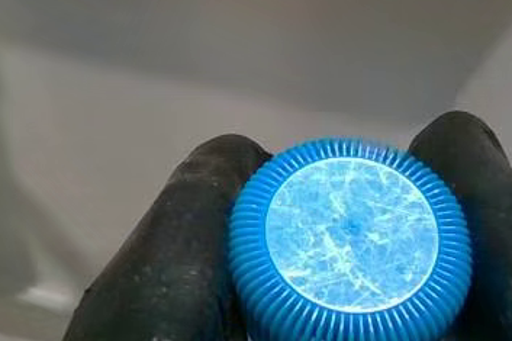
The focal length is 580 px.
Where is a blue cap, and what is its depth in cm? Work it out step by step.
Pixel: (348, 243)
Opposite edges: (229, 266), (470, 266)
Apparent size = 470 - 229 = 241 px
Physical size ≈ 2.8 cm
Distance from the camera = focal length · physical size / apparent size = 580 · 2.8 / 241 = 6.7 cm
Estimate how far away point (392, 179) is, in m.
0.075
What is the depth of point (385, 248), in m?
0.069
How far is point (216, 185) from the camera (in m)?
0.076
